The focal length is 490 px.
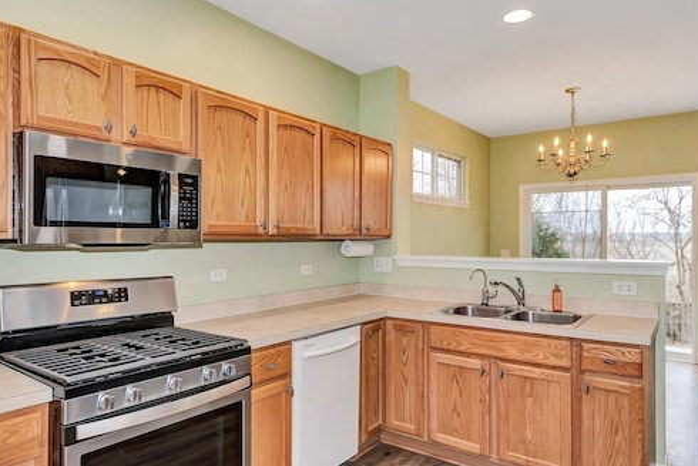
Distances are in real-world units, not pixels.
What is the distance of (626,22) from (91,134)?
3.21 m

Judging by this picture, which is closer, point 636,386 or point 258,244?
point 636,386

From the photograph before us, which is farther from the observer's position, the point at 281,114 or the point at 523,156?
the point at 523,156

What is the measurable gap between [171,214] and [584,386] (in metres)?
2.22

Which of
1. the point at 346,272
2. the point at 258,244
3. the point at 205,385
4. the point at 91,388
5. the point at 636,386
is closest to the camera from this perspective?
the point at 91,388

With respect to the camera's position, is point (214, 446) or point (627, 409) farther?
point (627, 409)

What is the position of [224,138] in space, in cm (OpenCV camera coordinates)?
(-64, -48, 250)

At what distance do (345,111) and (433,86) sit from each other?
101 cm

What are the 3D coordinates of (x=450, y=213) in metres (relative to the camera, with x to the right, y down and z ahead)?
(1.18, -0.23, 5.79)

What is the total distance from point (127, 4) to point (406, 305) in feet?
8.01

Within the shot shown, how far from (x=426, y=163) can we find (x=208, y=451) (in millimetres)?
4110

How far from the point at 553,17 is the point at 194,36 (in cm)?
221

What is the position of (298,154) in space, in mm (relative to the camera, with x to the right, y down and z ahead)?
(-312, -478, 2984)

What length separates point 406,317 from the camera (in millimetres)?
3116

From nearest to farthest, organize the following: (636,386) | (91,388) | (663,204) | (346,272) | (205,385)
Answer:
1. (91,388)
2. (205,385)
3. (636,386)
4. (346,272)
5. (663,204)

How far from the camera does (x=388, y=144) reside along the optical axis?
388cm

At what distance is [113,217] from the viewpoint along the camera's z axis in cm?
198

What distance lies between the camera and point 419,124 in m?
5.17

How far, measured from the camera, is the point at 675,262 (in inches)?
217

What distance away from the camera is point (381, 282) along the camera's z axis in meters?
3.97

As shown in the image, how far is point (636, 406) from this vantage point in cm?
243

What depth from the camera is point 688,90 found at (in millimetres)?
4653

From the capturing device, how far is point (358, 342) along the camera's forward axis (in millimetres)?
2930
